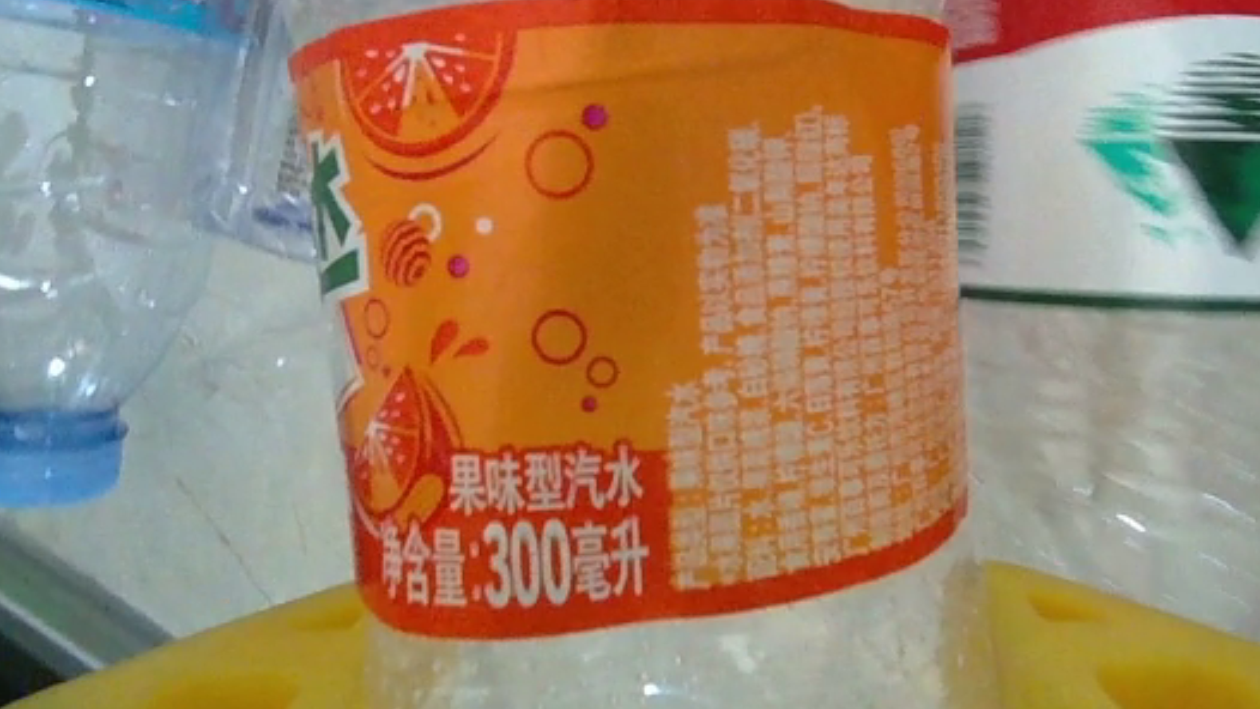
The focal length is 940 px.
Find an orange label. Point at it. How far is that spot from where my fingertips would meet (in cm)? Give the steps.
Where the fingertips would meet: at (693, 617), depth ≈ 9.3 cm
Orange label: at (633, 233), depth ≈ 5.8 cm
Ahead = object depth - fingertip depth = 5.8 - 9.3 = -3.5 cm
Right of the fingertips ≈ -0.4 cm
Down from the fingertips ≈ -3.7 cm
Total distance = √(ahead² + right² + down²) = √((-3.5)² + (-0.4)² + (-3.7)²) = 5.1 cm
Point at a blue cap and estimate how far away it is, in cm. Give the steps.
Pixel: (32, 456)
Edge pixels: (47, 410), (47, 504)
Span in pixels = 504 - 410 = 94 px
Real span ≈ 2.2 cm
Depth = focal length · real span / span in pixels = 940 · 2.2 / 94 = 22.0 cm
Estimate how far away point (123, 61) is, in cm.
20.0
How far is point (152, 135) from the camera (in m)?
0.212
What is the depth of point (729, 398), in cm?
6.0
